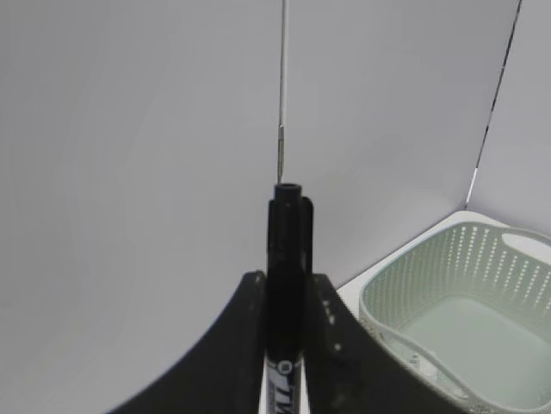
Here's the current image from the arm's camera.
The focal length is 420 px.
Prompt: How far away does the surface at (x=83, y=91) sit from the point where this was shot, in cm? Just the number.
Response: 21.4

Prompt: At what distance from the camera does the surface at (x=518, y=97) appear, in cm? Just the number.
Response: 55.0

Prompt: Depth reading at the surface at (x=332, y=38), in cm? Just the number.
Response: 31.9

Prompt: Which sits closer to the camera, the surface at (x=400, y=281) or the surface at (x=548, y=108), in this frame?
Response: surface at (x=400, y=281)

Prompt: At what distance from the camera does the surface at (x=27, y=71) appear, in cm? Just the number.
Response: 19.4

